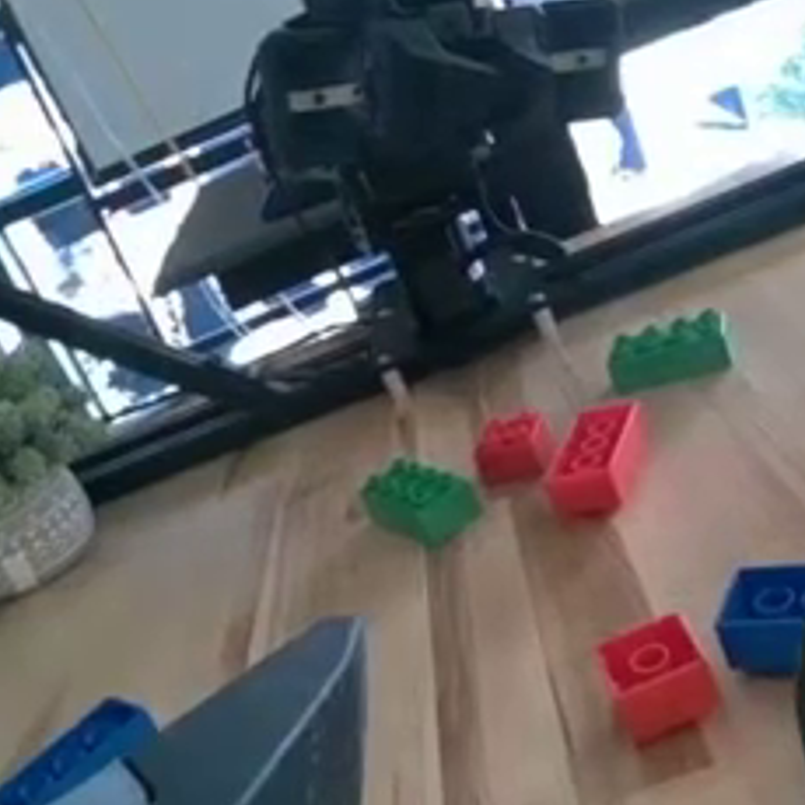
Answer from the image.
Operator: Which side of the red block at pixel (656, 666) is the inner side, facing the green block at pixel (421, 502), in the image, right or left?
Robot: left
Operator: After rotating the photo 90 degrees clockwise, is the red block at pixel (656, 666) higher or lower than the green block at pixel (421, 502)?
Robot: lower
Operator: If I tell someone to run a cable straight from the camera to one object, which needs more cable, the green block at pixel (421, 502) or the red block at pixel (656, 666)?
Robot: the green block
Operator: Is it correct to say that the red block at pixel (656, 666) sits farther from the camera than the green block at pixel (421, 502)?
Robot: no
